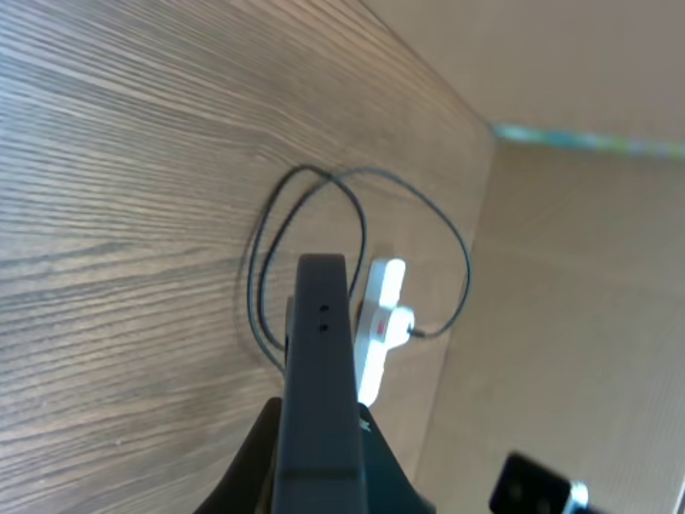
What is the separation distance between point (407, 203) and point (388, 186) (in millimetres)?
67

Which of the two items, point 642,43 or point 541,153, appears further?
point 541,153

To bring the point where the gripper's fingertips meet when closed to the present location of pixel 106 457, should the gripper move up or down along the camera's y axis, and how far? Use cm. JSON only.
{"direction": "down", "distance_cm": 11.5}

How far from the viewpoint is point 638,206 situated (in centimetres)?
80.3

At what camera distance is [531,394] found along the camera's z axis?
880mm

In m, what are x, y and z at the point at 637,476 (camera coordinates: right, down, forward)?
(0.497, 0.370, 0.795)

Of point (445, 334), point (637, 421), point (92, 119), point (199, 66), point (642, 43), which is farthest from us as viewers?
point (445, 334)

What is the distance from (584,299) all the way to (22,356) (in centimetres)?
84.5

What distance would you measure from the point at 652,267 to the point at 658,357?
5.88 inches

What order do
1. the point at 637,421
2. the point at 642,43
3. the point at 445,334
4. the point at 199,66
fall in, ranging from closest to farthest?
the point at 199,66 < the point at 642,43 < the point at 637,421 < the point at 445,334

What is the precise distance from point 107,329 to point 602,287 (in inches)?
31.65

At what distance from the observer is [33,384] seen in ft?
0.906

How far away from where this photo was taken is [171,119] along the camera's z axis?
0.315 meters

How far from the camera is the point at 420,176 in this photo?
0.672m

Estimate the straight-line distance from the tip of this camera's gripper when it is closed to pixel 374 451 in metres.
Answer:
0.027

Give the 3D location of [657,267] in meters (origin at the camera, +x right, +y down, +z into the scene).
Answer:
(0.523, 0.018, 0.787)

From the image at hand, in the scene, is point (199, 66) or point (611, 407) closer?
point (199, 66)

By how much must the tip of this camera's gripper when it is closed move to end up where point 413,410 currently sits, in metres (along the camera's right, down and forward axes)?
(0.138, 0.257, 0.789)

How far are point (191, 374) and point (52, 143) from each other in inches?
8.44

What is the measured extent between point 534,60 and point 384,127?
0.186 m

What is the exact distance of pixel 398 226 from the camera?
0.653 m

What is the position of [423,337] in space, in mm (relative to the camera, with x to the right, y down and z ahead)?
(143, 144, 836)

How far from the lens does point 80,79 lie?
259 millimetres

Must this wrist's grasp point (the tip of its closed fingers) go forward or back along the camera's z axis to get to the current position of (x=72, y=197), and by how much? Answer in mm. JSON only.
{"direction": "forward", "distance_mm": 175}

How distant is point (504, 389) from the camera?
2.975ft

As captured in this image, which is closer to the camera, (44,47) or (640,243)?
(44,47)

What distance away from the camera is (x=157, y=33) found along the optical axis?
0.292m
